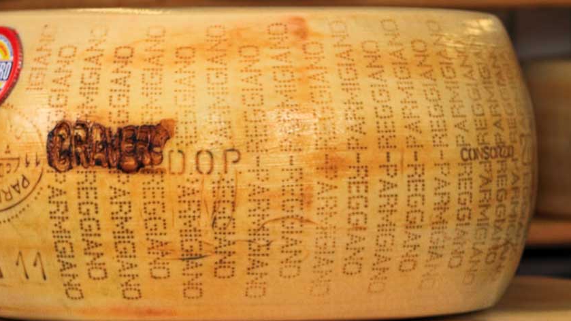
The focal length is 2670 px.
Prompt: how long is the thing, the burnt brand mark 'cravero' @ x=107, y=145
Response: I'd put the burnt brand mark 'cravero' @ x=107, y=145 at 0.08 meters.

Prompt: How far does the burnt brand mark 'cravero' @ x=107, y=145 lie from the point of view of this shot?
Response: It's 1.71 meters away.

